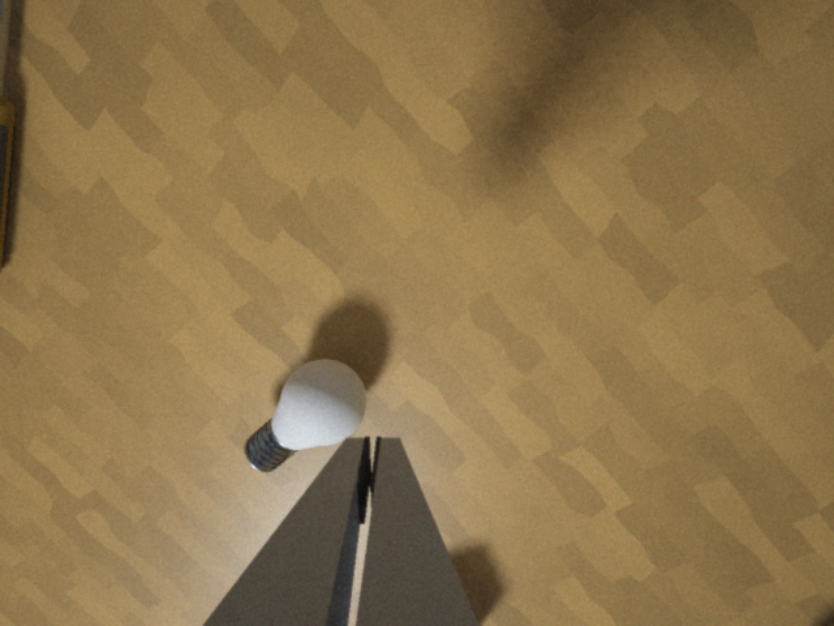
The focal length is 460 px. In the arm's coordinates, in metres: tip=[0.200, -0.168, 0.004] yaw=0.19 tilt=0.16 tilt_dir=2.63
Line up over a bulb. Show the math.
Bulb: pixel (309, 414)
Where the gripper would land: (410, 357)
Gap right in the image ≈ -0.031 m
Gap up in the image ≈ -0.010 m
Image right, in the arm's axes = (cos(yaw), sin(yaw)) = (cos(0.19), sin(0.19)) = (0.982, 0.189)
Image up, in the arm's axes = (-sin(yaw), cos(yaw)) = (-0.189, 0.982)
Move = gap right · image right + gap up · image up = -0.031 · (0.982, 0.189) + (-0.010) · (-0.189, 0.982) = (-0.029, -0.016) m
Goal = tip + move = (0.200, -0.168) + (-0.029, -0.016) = (0.171, -0.184) m
Length of the move = √((-0.029)² + (-0.016)²) = 0.033 m
Lined up before the move (within 0.02 m)? 0.033 ≥ 0.02, so no
